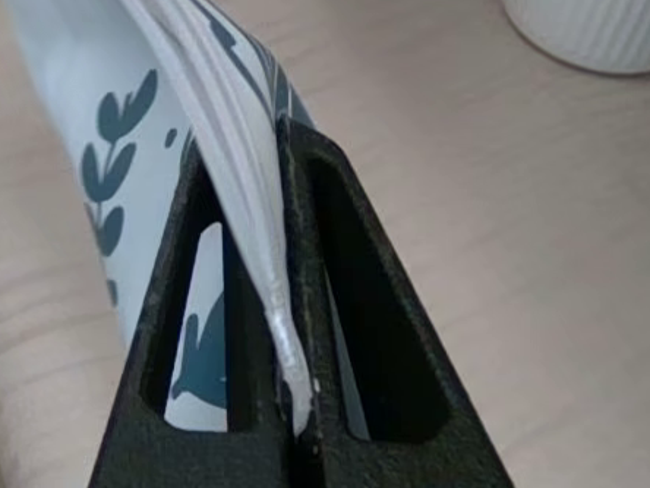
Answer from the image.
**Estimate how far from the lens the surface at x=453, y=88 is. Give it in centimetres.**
The surface at x=453, y=88 sits about 41.3cm away.

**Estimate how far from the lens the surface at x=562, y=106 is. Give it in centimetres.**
The surface at x=562, y=106 sits about 41.4cm away.

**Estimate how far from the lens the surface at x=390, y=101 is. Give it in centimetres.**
The surface at x=390, y=101 sits about 40.6cm away.

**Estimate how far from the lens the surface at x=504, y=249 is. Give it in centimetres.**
The surface at x=504, y=249 sits about 36.5cm away.

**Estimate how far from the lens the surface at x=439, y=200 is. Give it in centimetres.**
The surface at x=439, y=200 sits about 37.7cm away.

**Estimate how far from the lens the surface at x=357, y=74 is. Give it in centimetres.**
The surface at x=357, y=74 sits about 41.3cm away.

